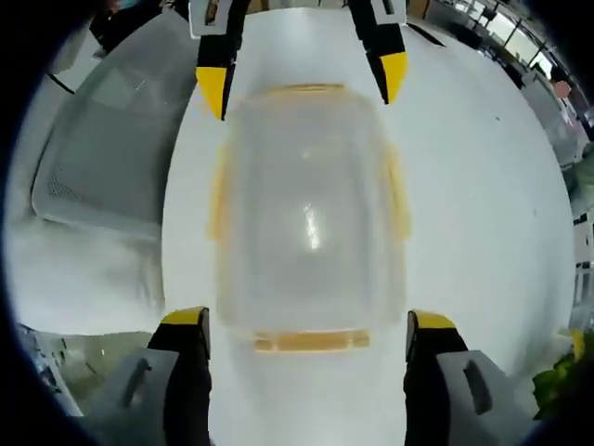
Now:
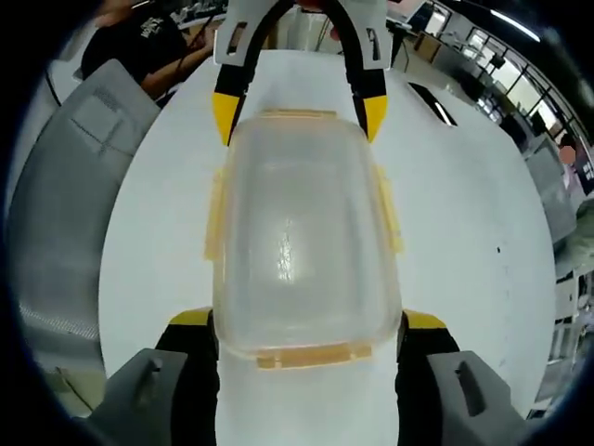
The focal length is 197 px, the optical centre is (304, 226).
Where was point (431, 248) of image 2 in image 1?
[443, 95]
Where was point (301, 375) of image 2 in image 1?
[390, 146]
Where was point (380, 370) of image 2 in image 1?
[443, 153]
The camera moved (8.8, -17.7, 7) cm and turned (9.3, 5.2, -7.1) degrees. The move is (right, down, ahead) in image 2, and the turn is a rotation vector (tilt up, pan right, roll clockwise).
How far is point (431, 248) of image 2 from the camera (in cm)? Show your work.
In image 1: (443, 95)
Lens distortion: too large to triangulate
Estimated depth ≈ 19.3 cm
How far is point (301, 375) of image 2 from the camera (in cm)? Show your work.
In image 1: (390, 146)
Lens distortion: too large to triangulate
Estimated depth ≈ 13.8 cm
